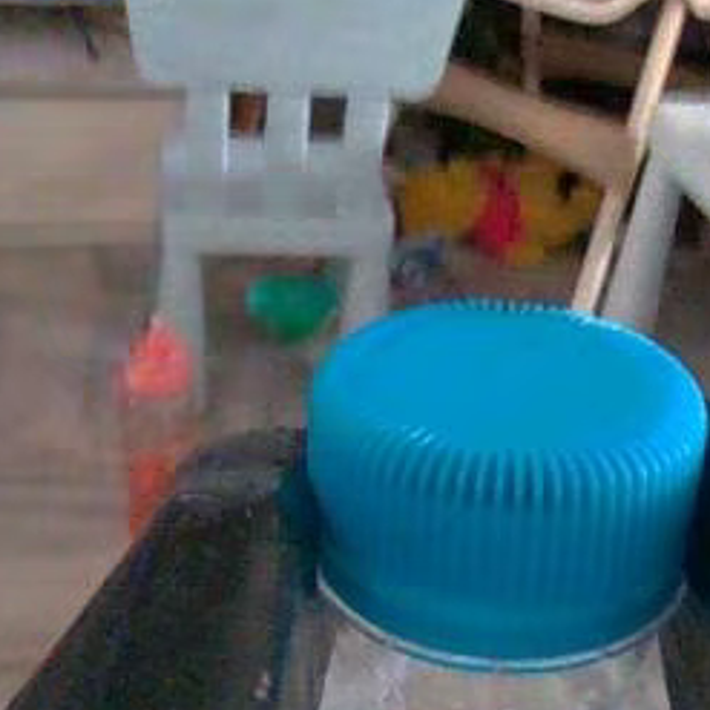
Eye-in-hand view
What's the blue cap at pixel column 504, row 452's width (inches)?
1.1 inches.

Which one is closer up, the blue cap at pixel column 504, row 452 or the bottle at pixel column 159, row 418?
The blue cap.

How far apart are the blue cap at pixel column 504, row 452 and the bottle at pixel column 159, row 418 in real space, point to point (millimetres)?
1143 millimetres.

